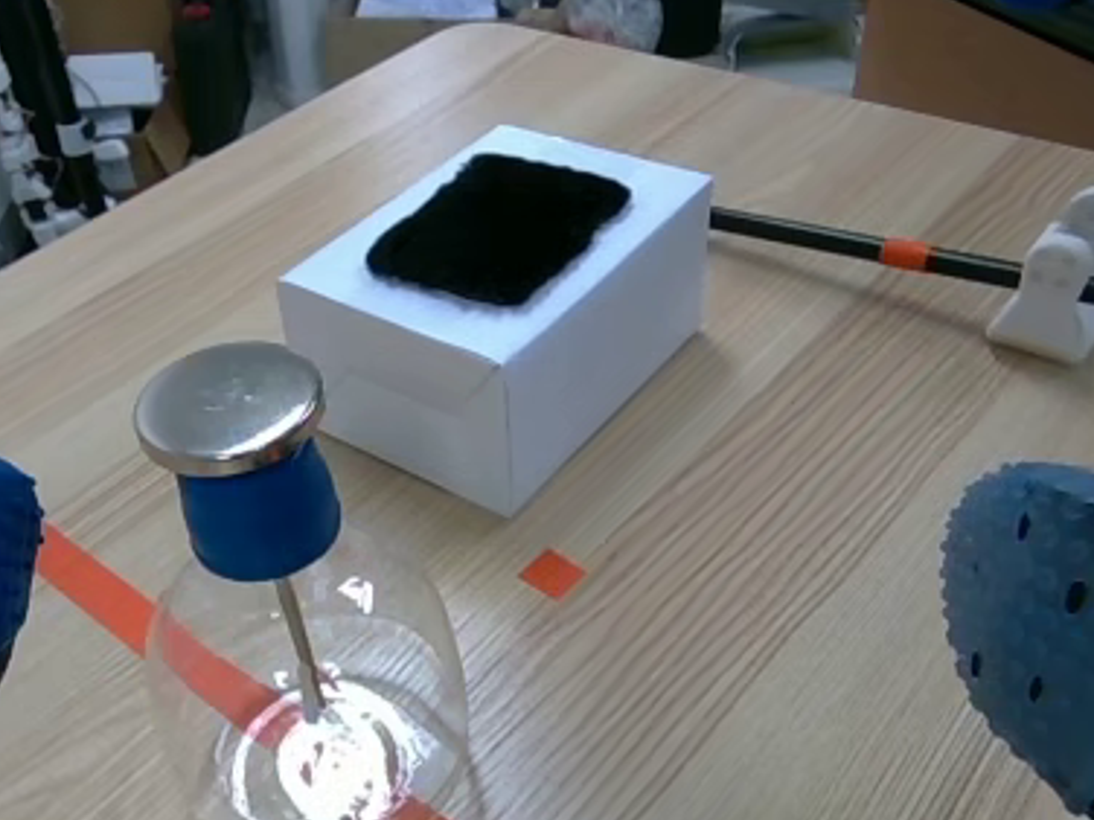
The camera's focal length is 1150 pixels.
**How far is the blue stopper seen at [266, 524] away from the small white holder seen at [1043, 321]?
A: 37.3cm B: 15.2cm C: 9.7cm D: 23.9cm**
A

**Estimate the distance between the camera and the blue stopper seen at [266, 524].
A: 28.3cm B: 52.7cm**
A

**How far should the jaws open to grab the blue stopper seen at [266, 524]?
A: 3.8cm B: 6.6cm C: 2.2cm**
A

